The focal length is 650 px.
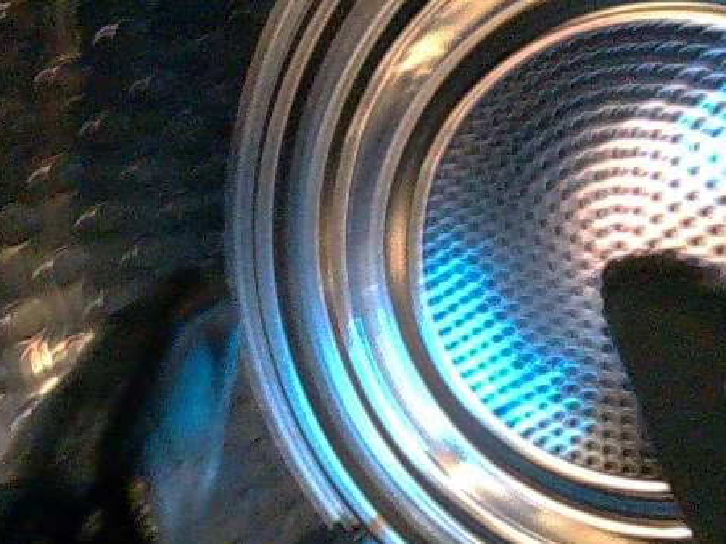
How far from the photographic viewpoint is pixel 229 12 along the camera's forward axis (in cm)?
44.9

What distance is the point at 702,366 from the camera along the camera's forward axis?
7.6 cm

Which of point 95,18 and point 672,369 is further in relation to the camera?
point 95,18

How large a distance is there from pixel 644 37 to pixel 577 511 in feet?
1.07

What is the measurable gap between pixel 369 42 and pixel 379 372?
0.25m

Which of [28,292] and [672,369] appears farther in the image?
[28,292]

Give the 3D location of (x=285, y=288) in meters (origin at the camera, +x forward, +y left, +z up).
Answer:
(0.493, 0.058, -0.013)

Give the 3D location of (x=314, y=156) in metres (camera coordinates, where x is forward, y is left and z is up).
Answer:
(0.490, 0.036, 0.085)

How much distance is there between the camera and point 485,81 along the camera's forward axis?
463 millimetres

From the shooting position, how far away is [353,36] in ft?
1.54

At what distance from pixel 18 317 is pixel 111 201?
0.318 ft

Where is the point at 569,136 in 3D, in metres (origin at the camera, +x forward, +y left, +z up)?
(0.447, -0.142, 0.093)

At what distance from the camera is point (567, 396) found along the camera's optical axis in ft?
1.56

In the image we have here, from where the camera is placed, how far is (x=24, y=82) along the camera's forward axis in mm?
346

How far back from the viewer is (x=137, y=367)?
67mm

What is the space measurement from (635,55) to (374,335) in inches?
10.66

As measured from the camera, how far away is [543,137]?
456mm

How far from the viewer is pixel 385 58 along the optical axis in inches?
18.67

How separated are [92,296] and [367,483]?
24.5 cm

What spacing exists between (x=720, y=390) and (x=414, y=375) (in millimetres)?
457

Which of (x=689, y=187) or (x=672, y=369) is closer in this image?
(x=672, y=369)
